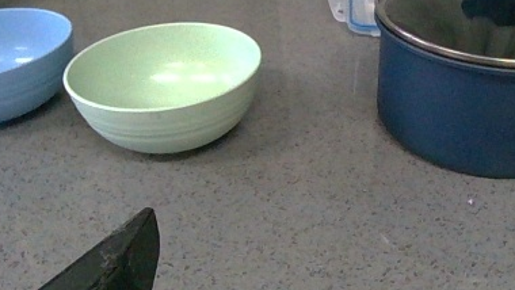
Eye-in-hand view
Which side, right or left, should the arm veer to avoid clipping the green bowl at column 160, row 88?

Right

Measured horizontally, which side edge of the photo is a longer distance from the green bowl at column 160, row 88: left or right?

Right

